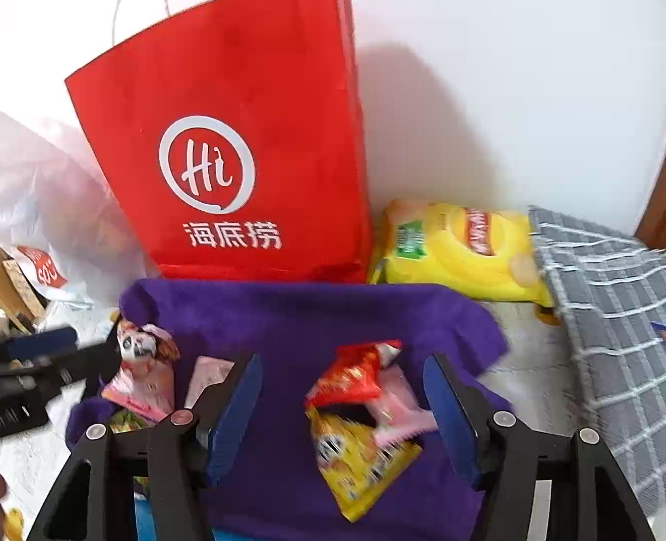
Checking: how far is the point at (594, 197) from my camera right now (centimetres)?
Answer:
30.0 cm.
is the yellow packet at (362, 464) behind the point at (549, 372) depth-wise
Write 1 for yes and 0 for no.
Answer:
0
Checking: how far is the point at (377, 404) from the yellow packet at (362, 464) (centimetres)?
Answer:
4.1 cm.
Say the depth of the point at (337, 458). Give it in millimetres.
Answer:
162 mm.
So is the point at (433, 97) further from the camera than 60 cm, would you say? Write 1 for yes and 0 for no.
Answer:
0
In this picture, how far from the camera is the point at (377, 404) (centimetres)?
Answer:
18.5 cm.
